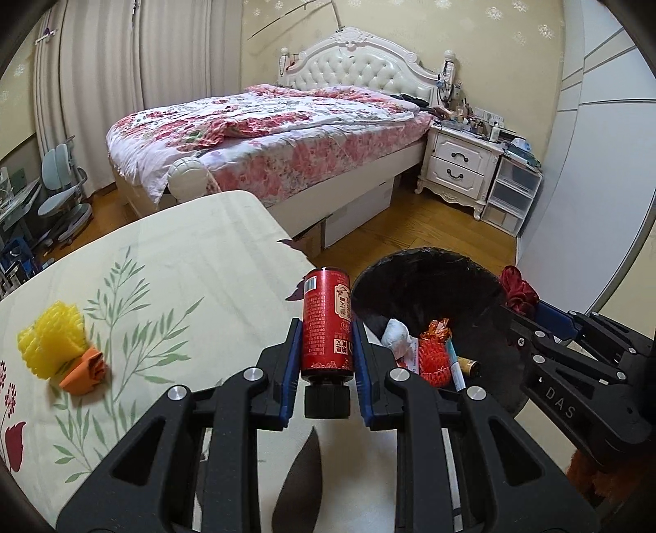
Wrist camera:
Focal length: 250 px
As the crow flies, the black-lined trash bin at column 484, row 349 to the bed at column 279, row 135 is 71.8 cm.
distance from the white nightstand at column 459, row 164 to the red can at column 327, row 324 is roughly 175.8 cm
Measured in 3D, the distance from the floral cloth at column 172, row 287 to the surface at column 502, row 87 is 226.6 cm.
